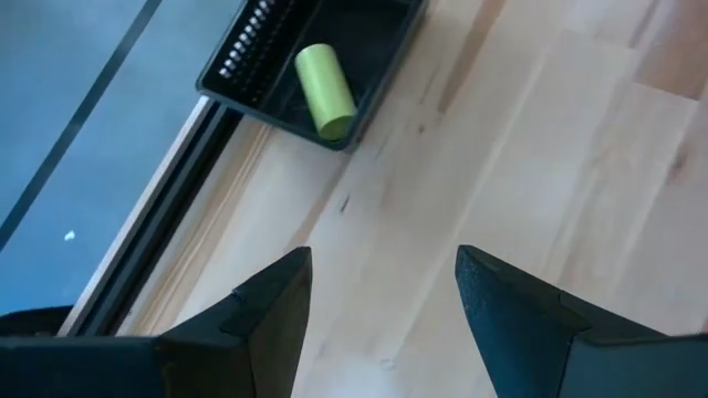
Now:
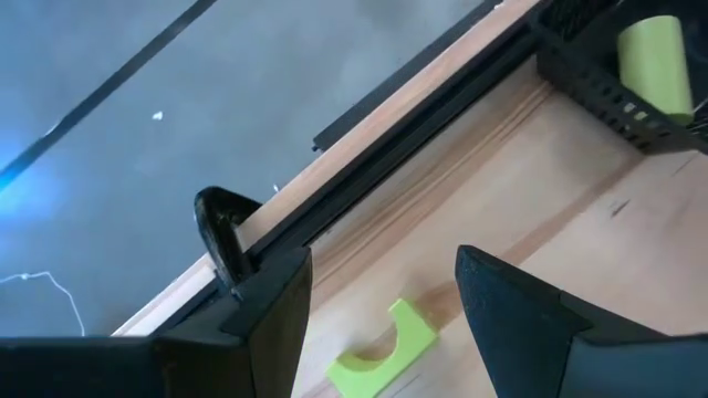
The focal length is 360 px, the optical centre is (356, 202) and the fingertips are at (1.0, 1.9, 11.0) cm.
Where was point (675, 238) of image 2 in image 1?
[393, 211]
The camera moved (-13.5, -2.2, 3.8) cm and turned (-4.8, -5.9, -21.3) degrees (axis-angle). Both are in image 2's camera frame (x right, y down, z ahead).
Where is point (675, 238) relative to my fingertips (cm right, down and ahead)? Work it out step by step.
Match in image 1: (393, 211)
Lens distortion: small
With the camera's turn undone = (393, 211) rotated by (4.8, 5.9, 21.3) degrees = (430, 201)
Parallax in x = 430 - 675 = -245 px
Pixels from centre = 430 - 356 = 74 px
Depth = (focal length · move right - pixels from centre · move ahead) / parallax = (360 · (-13.5) - 74 · 3.8) / (-245) = (-4860 - 281.2) / (-245) = -5141.2 / (-245) = 21.0 cm
Right of the camera ≈ 18.9 cm
Down from the camera ≈ 2.1 cm
From the fingertips = (right, down, depth) - fingertips = (18.9, 2.1, 21.0) - (1.0, 1.9, 11.0) = (17.9, 0.2, 10.0) cm
Is that point where the fingertips would close? no
